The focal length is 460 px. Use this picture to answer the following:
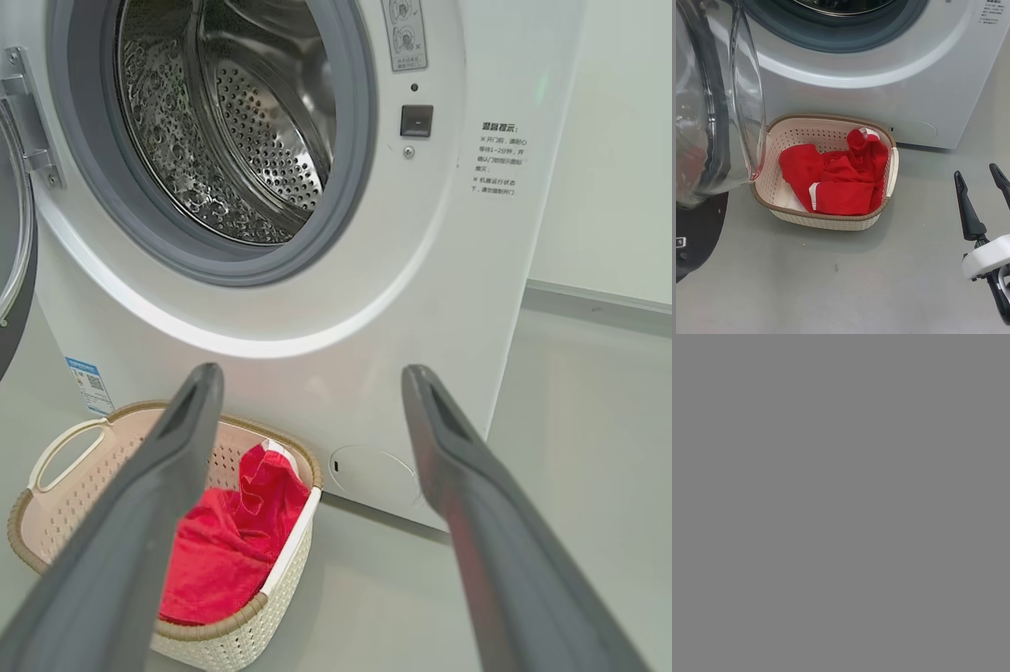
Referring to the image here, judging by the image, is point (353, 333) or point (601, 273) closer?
point (353, 333)

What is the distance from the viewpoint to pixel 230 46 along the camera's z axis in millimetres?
662

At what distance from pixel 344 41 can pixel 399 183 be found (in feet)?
0.33

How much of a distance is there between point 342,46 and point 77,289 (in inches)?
15.97

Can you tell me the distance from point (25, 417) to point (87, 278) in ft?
1.21

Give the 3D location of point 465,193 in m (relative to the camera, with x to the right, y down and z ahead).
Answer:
(0.086, -0.095, 0.316)

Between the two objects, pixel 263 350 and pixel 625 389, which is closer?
pixel 263 350

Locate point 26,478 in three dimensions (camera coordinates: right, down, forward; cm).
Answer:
(-43.9, 20.3, 61.0)

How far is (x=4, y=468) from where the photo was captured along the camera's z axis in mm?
625

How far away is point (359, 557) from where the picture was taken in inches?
20.78

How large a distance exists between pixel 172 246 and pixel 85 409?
41.3cm

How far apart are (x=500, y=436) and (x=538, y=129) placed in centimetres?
50.8

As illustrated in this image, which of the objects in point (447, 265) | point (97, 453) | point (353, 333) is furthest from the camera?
point (97, 453)

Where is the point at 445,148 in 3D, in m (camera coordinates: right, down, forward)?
(0.074, -0.128, 0.319)

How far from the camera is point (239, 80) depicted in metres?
0.69

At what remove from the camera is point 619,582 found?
518mm

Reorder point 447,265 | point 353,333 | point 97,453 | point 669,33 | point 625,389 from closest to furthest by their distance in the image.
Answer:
point 447,265
point 353,333
point 97,453
point 669,33
point 625,389

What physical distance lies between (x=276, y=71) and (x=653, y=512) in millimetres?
780

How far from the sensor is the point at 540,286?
938 mm

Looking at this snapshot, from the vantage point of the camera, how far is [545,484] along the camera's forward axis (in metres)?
0.63

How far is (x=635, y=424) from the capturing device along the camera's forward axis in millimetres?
721

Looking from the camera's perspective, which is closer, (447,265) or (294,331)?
(447,265)

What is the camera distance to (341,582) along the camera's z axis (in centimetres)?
50.4
